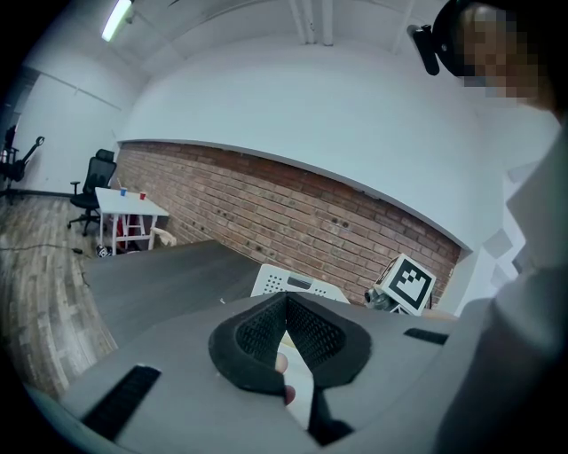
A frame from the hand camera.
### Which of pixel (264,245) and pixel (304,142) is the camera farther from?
pixel (264,245)

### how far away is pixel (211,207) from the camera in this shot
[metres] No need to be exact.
0.96 m

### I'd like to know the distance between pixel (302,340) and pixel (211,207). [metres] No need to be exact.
1.08 m

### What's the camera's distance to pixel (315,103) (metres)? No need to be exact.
0.66 m

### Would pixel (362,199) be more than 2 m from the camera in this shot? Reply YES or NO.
NO

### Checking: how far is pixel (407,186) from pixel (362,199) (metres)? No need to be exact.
0.28 m

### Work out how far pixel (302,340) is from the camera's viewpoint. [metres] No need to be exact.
0.08 m

